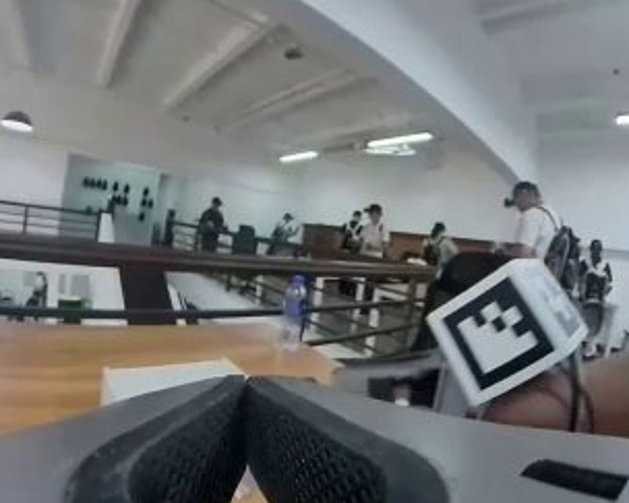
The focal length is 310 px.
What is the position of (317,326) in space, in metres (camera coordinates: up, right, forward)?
(-0.776, 0.045, 3.280)

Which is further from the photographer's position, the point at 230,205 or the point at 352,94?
the point at 230,205

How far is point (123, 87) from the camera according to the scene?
4678 mm

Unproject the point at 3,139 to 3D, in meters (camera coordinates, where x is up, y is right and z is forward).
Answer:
(1.943, -5.399, 3.578)

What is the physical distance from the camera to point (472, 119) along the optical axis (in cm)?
258.6

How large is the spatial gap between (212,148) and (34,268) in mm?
4350

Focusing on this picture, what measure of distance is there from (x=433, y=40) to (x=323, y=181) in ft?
14.960

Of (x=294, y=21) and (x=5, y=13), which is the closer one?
(x=294, y=21)

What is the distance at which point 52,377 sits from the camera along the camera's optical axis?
460mm

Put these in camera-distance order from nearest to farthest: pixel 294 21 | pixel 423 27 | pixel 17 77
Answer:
1. pixel 294 21
2. pixel 423 27
3. pixel 17 77

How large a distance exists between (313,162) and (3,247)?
21.214 feet

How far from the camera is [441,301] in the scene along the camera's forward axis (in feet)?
4.184

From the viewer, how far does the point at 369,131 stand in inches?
210.83

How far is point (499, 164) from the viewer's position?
10.989 ft

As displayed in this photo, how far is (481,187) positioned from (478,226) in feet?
2.215

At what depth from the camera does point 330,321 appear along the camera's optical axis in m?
3.400

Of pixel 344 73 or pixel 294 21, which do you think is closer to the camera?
pixel 294 21

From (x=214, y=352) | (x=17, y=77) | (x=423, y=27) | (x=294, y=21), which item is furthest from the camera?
(x=17, y=77)

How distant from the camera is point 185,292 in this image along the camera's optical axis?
17.249ft

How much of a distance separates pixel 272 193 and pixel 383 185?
2.181m

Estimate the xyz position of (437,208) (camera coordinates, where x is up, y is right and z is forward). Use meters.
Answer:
(0.744, 2.211, 5.601)

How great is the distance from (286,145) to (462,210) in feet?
11.466

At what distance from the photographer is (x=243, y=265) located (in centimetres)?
120.6
